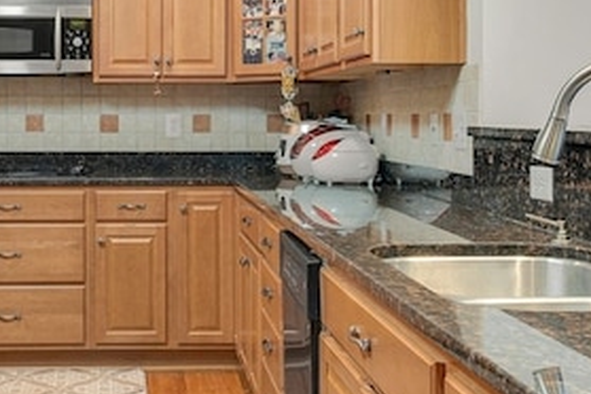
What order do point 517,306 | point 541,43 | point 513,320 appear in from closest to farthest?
point 513,320 < point 517,306 < point 541,43

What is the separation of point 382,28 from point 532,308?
4.18 ft

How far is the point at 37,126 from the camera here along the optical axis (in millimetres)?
4291

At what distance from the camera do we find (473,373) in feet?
3.71

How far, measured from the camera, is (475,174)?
273 centimetres

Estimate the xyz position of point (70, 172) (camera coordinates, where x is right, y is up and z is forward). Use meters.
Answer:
(-1.15, 0.12, 4.21)

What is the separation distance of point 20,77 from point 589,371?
3.78 m

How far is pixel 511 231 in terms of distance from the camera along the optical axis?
218 centimetres

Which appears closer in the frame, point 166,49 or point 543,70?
point 543,70

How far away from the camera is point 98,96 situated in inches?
171

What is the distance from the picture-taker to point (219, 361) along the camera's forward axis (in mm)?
4077

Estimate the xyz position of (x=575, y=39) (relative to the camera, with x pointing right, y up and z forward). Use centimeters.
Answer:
(85, 49, 272)

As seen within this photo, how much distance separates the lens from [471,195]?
109 inches

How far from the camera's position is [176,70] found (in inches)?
161

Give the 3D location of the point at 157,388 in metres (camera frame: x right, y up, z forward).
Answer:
(-0.60, -0.83, 3.70)

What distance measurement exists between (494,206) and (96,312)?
2.04 m

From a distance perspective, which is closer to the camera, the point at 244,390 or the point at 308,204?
the point at 308,204

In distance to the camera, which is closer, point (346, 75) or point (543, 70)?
point (543, 70)

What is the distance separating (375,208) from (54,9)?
2.11 m

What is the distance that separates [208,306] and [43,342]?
0.78 meters

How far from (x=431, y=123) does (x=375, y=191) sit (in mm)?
322

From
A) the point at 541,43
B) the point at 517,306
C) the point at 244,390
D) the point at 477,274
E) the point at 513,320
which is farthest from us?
the point at 244,390

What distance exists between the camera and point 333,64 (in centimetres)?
327
